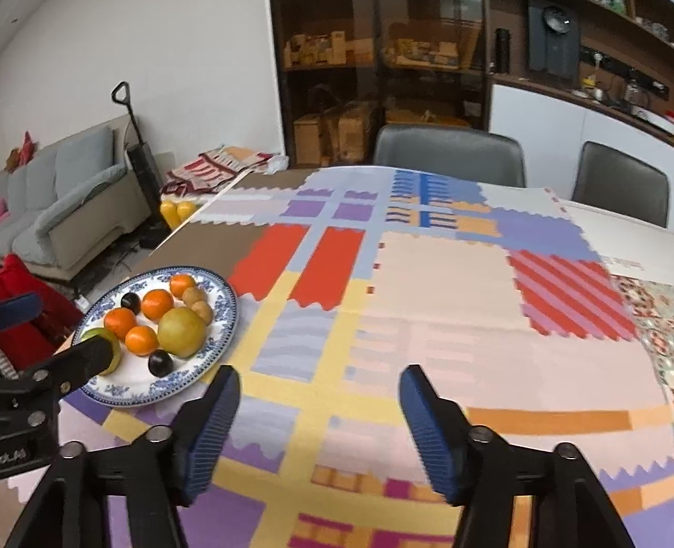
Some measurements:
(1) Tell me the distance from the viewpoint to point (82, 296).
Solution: around 147 cm
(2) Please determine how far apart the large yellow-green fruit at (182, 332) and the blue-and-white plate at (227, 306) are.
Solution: around 7 cm
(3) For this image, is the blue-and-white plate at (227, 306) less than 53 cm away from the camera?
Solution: yep
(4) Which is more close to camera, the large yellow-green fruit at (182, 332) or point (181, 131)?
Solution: the large yellow-green fruit at (182, 332)
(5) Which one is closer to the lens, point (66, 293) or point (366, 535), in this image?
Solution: point (366, 535)
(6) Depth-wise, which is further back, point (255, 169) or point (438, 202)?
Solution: point (255, 169)
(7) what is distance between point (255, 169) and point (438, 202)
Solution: around 106 cm
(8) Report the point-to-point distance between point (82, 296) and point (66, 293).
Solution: around 19 cm
